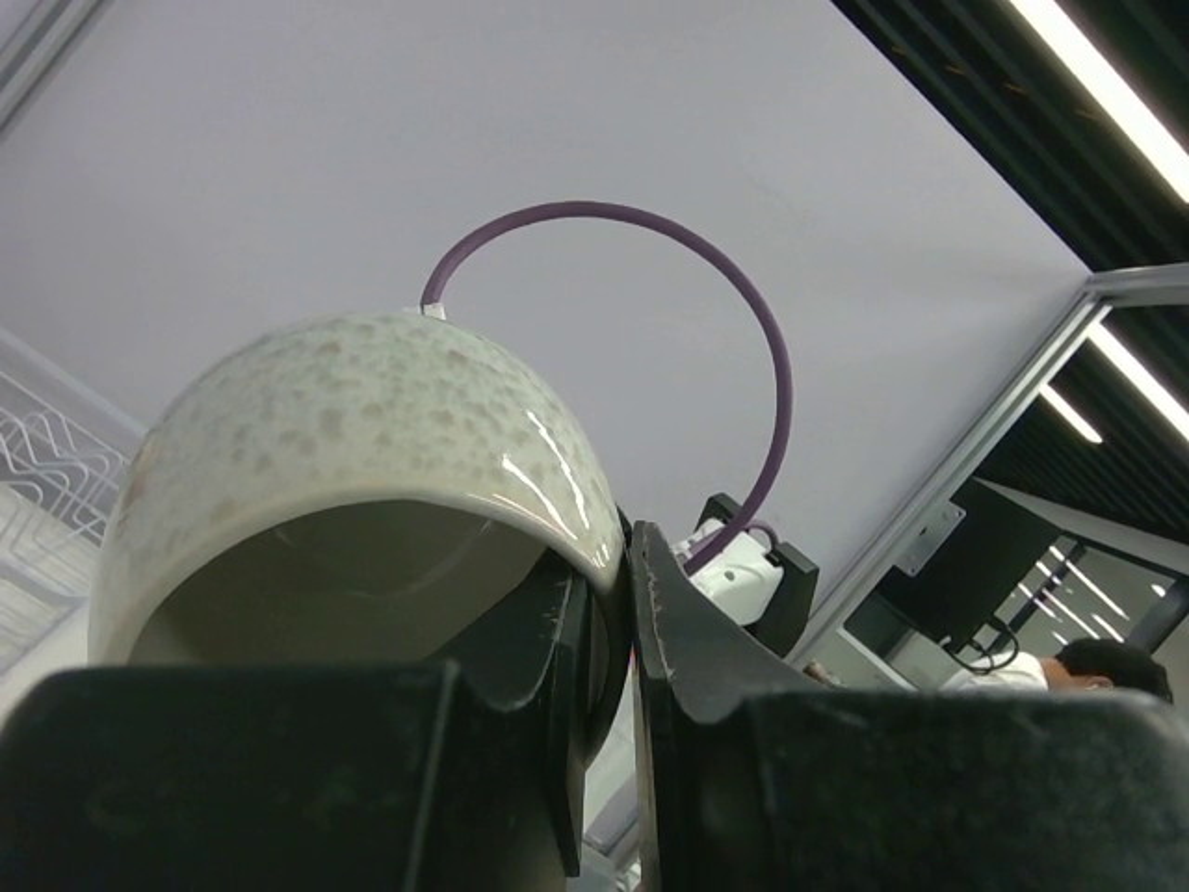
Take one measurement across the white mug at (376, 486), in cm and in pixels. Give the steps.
Physical size ≈ 7.8 cm
Opposite edges: (123, 493), (604, 480)
Size in the image = √((604 - 123)² + (493 - 480)²) = 481 px
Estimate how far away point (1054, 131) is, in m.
2.251
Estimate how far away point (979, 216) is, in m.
0.828
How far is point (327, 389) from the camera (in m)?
0.109
